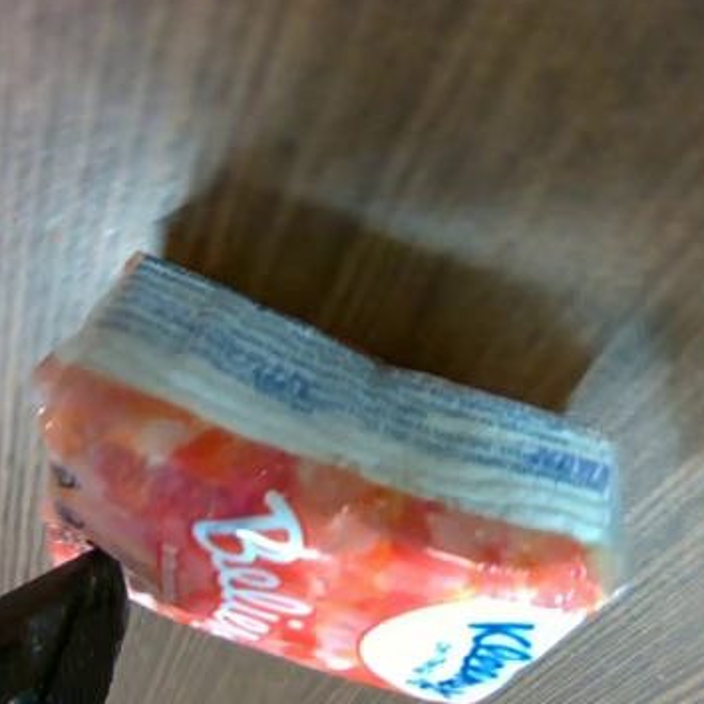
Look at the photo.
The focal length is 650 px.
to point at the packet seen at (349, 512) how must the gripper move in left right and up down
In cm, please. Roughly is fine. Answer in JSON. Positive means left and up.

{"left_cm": 1, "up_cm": 2}

